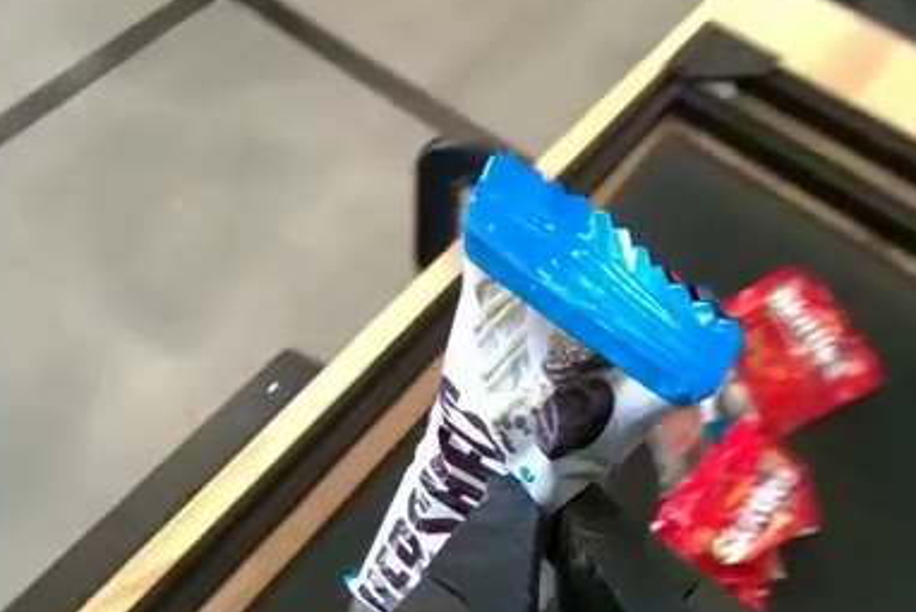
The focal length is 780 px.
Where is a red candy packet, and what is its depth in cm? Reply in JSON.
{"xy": [809, 368], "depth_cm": 43.2}
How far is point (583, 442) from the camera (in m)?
0.10
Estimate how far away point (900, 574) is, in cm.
39.7
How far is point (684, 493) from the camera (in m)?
0.40
